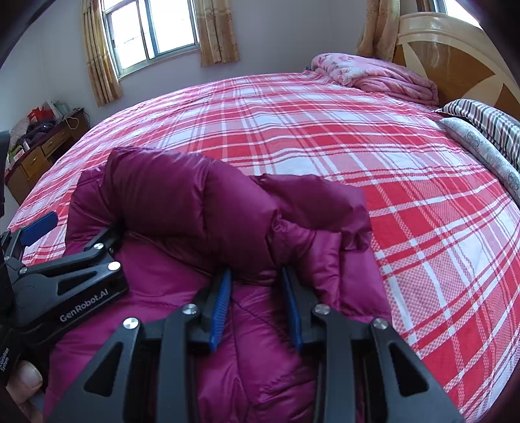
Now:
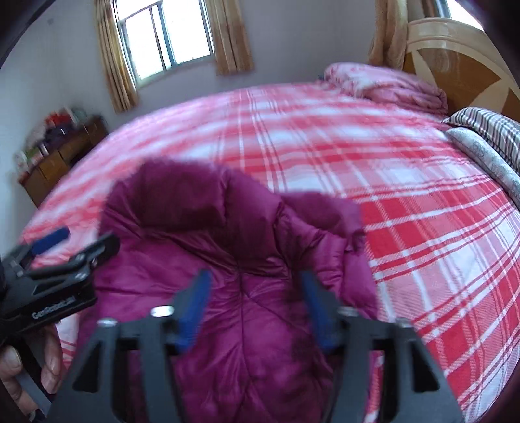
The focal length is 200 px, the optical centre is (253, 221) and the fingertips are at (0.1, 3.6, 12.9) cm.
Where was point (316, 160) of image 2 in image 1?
[306, 143]
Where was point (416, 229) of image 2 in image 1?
[421, 216]
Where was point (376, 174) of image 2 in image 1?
[373, 157]
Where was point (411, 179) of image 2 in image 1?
[409, 164]
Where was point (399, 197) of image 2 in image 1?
[400, 182]
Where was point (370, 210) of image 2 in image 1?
[371, 194]
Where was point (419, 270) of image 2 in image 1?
[429, 261]
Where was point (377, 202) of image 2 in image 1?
[377, 186]
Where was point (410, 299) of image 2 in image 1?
[423, 294]
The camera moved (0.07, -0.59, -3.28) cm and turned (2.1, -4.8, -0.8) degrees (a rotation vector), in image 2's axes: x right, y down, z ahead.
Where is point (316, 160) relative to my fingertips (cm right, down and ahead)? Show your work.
Match in image 1: (306, 143)
Lens distortion: too large to triangulate
Depth ≈ 29.0 cm
Right of the camera ≈ 9.7 cm
Down from the camera ≈ -9.5 cm
From the fingertips = (right, down, depth) - fingertips = (9.7, -9.5, 29.0) - (0.1, 3.6, 12.9) = (9.6, -13.1, 16.1) cm
Is that point where the fingertips would close? no
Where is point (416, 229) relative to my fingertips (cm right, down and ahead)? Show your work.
Match in image 1: (421, 216)
Lens distortion: too large to triangulate
Depth ≈ 16.5 cm
Right of the camera ≈ 17.8 cm
Down from the camera ≈ 0.9 cm
From the fingertips = (right, down, depth) - fingertips = (17.8, 0.9, 16.5) - (0.1, 3.6, 12.9) = (17.7, -2.7, 3.6) cm
Is that point where the fingertips would close? no
